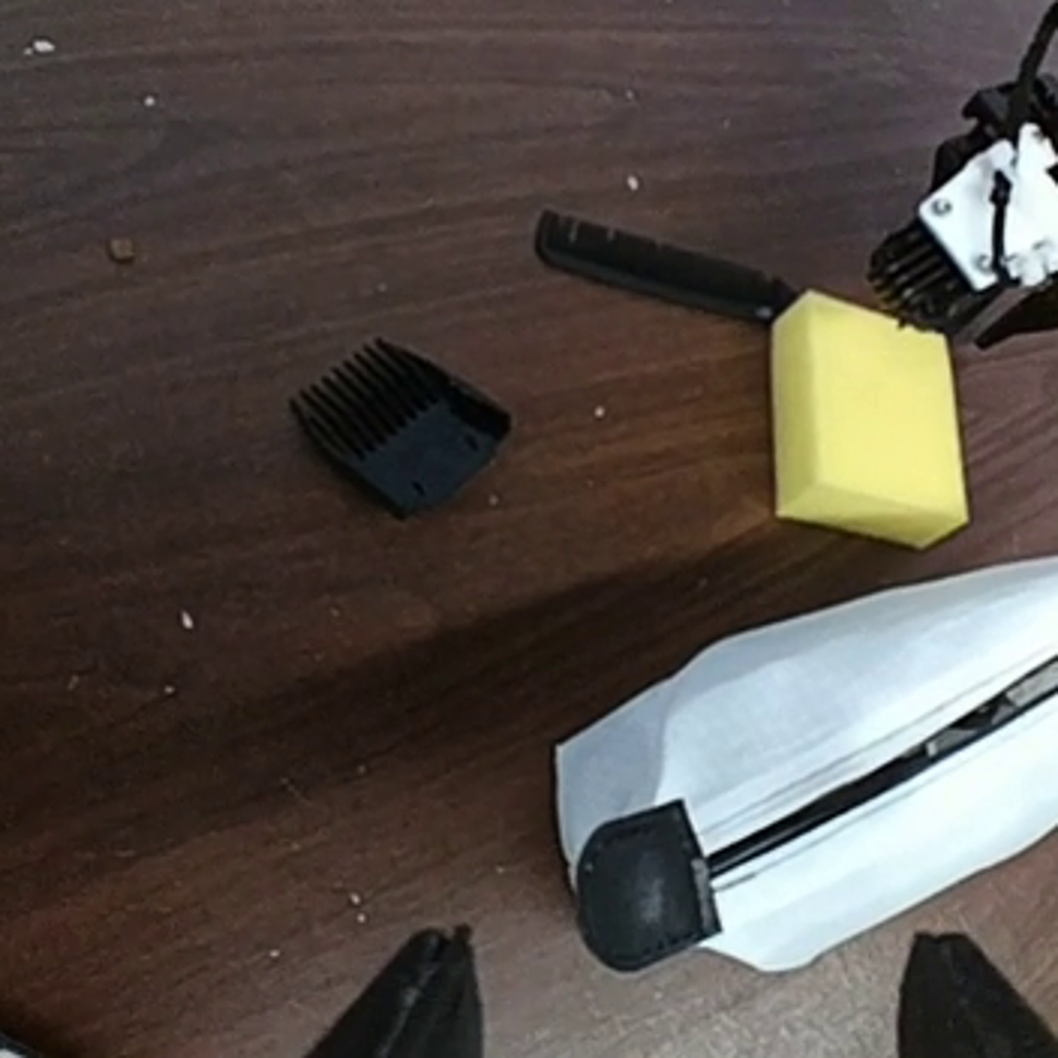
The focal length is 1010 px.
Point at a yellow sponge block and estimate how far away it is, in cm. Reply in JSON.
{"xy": [858, 383], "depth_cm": 38.1}
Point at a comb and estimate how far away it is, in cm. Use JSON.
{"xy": [404, 428], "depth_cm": 31.9}
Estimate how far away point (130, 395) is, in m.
0.289
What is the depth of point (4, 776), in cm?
22.8
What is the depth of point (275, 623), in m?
0.283
